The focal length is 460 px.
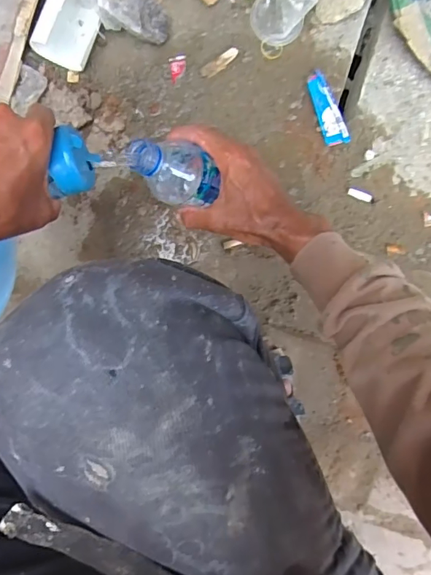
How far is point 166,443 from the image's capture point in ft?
0.702

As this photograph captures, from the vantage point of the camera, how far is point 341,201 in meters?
0.631

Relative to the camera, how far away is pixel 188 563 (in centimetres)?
24.1

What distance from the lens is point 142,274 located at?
23.4 cm

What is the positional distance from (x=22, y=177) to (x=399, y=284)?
0.312 meters

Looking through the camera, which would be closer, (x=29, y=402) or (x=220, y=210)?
(x=29, y=402)

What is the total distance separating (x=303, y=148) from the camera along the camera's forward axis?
2.070 feet

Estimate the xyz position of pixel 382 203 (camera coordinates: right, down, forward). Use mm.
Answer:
(229, -115, 632)

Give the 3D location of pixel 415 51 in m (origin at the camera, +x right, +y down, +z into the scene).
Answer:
(0.259, -0.306, 0.597)

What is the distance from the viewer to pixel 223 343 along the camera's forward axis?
24.3 centimetres

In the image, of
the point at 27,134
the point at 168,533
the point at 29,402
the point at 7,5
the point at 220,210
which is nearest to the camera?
the point at 29,402

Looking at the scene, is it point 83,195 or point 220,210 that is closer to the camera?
point 220,210

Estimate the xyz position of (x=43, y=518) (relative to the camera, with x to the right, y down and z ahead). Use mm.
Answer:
(-82, 111, 221)

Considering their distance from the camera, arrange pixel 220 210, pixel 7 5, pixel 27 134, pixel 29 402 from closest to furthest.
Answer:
pixel 29 402
pixel 27 134
pixel 220 210
pixel 7 5

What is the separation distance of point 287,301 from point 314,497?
1.145 feet

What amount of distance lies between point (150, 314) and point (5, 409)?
0.076 meters

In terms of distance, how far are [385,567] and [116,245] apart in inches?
22.61

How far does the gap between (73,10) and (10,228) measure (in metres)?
0.434

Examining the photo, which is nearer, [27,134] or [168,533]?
[168,533]

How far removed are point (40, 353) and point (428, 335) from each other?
11.20 inches

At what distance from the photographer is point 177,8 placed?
633 mm

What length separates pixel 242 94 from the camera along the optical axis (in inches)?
24.80

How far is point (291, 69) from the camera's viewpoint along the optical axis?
2.068ft
